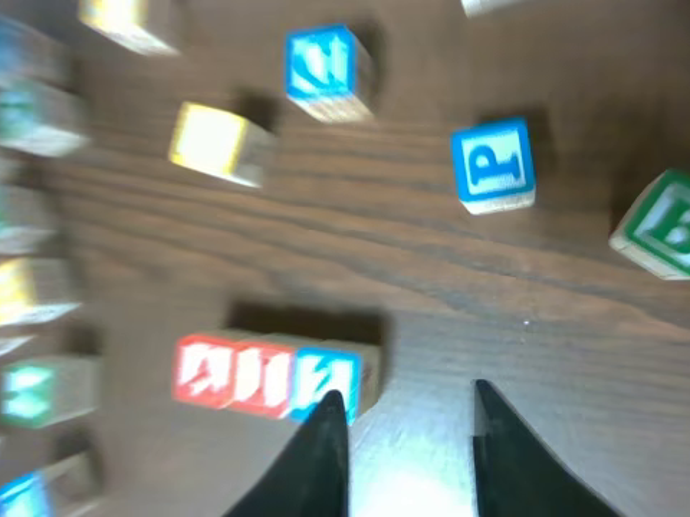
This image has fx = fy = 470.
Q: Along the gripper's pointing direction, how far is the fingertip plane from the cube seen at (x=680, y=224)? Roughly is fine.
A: 8 centimeters
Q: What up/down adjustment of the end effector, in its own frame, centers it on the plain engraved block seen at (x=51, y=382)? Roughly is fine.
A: Down 9 centimeters
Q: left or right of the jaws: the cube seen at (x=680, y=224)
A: Right
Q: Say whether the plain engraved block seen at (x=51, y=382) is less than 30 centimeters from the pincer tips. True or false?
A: True
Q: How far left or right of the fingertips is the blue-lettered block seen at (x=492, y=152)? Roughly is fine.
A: Right 4 centimeters
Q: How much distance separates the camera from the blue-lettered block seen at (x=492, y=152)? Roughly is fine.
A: 18 centimeters
